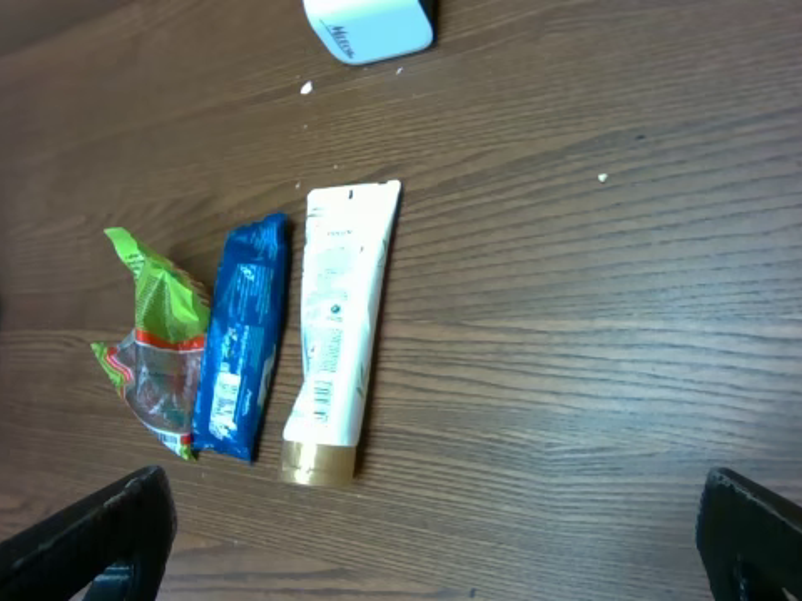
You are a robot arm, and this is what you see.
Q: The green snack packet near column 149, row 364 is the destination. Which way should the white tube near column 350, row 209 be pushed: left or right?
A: left
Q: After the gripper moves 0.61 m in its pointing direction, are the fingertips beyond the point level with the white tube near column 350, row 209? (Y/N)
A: Y.
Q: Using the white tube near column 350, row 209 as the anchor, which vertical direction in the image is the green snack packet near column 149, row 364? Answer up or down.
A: down
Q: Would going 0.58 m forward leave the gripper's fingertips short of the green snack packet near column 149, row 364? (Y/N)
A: N.
